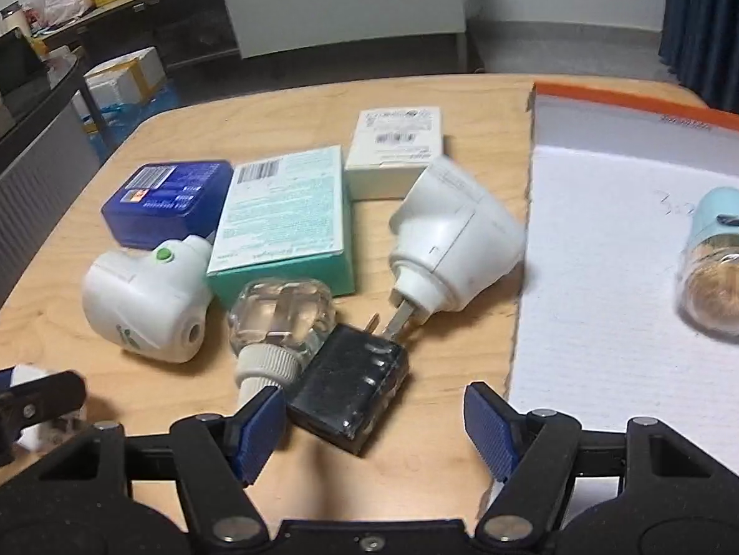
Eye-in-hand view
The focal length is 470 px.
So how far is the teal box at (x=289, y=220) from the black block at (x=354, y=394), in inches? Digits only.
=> 4.1
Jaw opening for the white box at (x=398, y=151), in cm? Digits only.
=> 6.0
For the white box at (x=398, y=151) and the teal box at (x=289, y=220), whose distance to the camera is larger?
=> white box
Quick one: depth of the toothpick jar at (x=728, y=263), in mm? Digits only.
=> 164
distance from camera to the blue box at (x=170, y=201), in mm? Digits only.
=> 270
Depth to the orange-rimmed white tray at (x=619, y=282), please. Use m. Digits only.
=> 0.217
